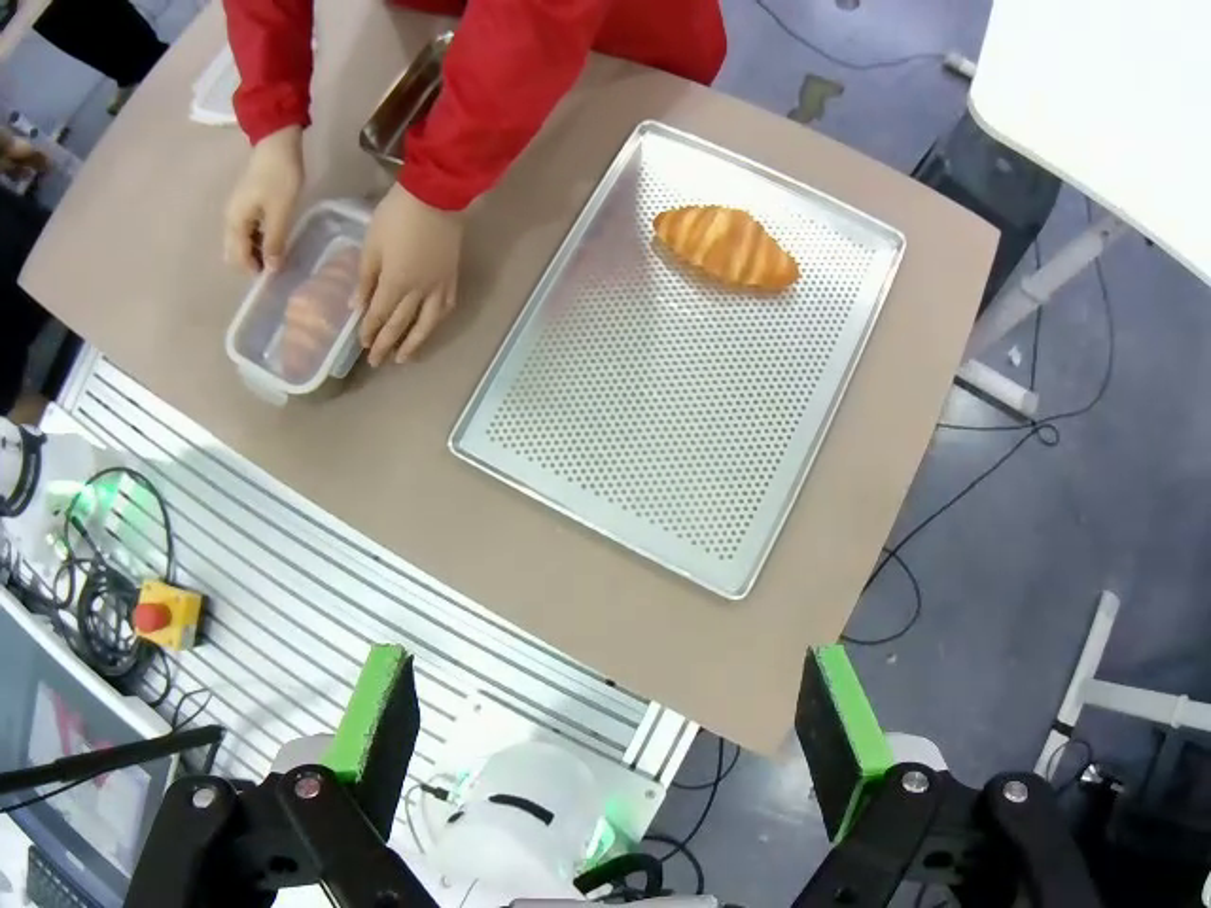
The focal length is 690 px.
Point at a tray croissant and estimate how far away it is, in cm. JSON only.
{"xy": [723, 248], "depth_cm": 60.7}
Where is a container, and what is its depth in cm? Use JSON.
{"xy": [296, 322], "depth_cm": 63.8}
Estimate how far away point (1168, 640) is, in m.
1.35
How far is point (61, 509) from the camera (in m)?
0.74
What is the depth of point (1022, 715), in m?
1.36
